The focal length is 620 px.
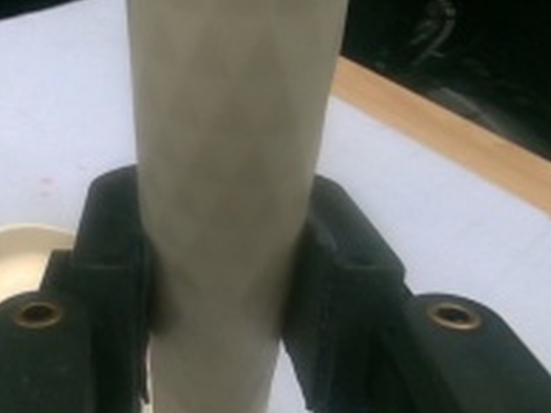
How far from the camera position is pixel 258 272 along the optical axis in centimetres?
8.5

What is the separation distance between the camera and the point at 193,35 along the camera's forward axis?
0.063 meters

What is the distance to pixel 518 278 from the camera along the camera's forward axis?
35.8 cm

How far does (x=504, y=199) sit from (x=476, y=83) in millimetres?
1738

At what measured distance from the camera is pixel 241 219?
7.8cm

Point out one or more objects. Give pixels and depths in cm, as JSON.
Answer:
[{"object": "upright red-capped white cylinder", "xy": [235, 117], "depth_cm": 6.8}]

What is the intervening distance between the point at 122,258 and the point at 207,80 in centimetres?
2.6

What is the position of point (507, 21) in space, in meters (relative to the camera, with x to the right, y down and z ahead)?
(0.653, -0.536, 1.917)

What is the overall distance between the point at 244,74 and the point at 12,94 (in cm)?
37.2

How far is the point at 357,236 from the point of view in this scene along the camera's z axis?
0.281ft

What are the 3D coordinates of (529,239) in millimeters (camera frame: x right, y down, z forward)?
(143, 19, 387)

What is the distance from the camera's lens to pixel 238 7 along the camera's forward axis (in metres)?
0.060

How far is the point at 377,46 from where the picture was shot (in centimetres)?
171.0

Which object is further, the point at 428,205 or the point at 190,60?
the point at 428,205

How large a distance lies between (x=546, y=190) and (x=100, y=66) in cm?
32.7

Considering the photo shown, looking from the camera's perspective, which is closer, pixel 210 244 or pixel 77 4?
pixel 210 244

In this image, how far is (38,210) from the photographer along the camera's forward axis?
1.021ft
